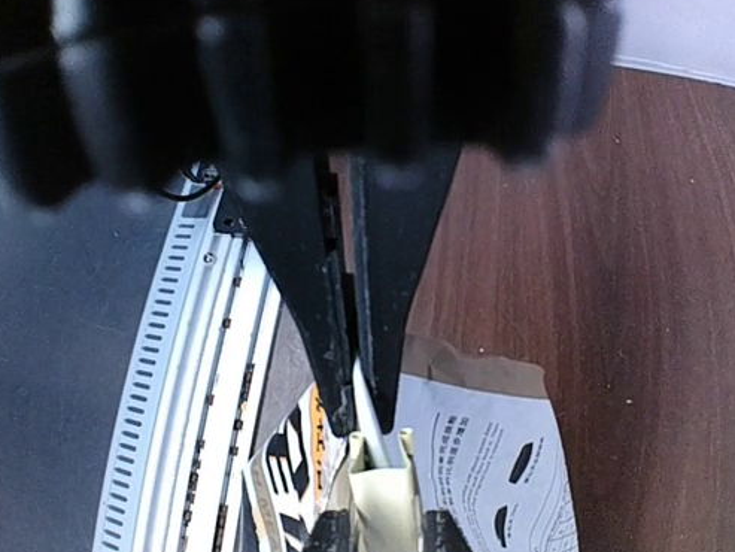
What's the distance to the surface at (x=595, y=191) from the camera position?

42.4 centimeters.

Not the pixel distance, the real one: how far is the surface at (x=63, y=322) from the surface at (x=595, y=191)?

52.0 centimeters.

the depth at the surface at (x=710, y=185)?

41.1 centimeters.

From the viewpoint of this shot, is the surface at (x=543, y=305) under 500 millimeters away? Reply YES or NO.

YES.

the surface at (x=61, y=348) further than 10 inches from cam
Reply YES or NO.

YES.

